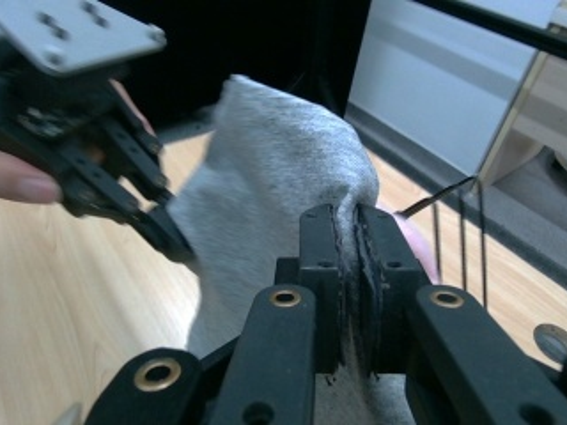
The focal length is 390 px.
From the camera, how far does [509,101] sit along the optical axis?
127.5 cm

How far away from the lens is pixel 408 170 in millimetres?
1643

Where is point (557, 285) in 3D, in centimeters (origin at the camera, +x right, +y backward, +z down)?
(33.9, -45.0, 9.1)

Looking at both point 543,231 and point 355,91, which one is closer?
point 543,231

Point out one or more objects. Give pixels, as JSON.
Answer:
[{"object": "fabric", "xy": [273, 177]}]

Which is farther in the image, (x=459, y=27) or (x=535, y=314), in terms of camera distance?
(x=459, y=27)

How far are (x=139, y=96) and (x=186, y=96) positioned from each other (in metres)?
0.187

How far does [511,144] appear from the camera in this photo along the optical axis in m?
1.443

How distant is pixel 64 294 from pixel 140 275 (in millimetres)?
73

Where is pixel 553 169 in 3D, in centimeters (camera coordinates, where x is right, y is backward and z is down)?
(126.8, -170.8, -20.4)

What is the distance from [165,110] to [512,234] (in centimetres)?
144.4

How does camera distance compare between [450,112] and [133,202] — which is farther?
[450,112]

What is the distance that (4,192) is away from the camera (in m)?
0.202

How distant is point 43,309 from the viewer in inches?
15.53

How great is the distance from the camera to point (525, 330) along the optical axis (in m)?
0.403

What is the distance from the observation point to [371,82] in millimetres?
1756

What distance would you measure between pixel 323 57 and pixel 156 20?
0.623 m

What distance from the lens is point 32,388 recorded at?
0.338 meters
